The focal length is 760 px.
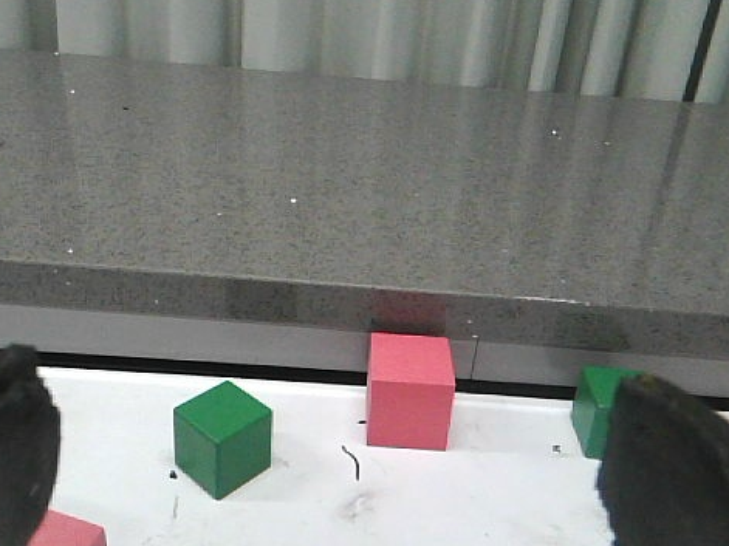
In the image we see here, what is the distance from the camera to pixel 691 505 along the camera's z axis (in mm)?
83

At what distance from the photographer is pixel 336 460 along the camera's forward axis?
0.546 m

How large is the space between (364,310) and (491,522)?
176mm

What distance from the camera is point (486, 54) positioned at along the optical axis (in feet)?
3.677

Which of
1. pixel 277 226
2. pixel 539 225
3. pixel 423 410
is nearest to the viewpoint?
pixel 423 410

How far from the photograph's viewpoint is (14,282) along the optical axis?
22.83 inches

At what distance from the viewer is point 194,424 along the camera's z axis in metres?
0.494

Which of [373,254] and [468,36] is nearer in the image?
[373,254]

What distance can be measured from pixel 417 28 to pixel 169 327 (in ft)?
2.315

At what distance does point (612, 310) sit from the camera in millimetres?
582

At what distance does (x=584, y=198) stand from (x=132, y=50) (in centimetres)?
74.4

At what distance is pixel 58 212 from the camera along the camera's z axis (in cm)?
64.6

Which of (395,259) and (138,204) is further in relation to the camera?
(138,204)

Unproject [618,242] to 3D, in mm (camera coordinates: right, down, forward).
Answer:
(225, -28, 681)

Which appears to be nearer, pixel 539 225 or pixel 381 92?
pixel 539 225

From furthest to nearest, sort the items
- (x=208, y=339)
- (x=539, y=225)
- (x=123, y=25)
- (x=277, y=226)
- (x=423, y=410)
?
(x=123, y=25)
(x=539, y=225)
(x=277, y=226)
(x=208, y=339)
(x=423, y=410)

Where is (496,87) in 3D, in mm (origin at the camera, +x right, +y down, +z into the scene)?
(203, -287, 1168)

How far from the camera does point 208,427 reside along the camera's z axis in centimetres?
49.1

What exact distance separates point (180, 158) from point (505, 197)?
33.2cm

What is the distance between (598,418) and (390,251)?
0.671ft

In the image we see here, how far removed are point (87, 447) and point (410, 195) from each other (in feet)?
1.210

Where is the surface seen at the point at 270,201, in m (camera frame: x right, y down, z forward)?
(-0.088, -0.066, 0.699)

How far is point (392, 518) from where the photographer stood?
19.85 inches
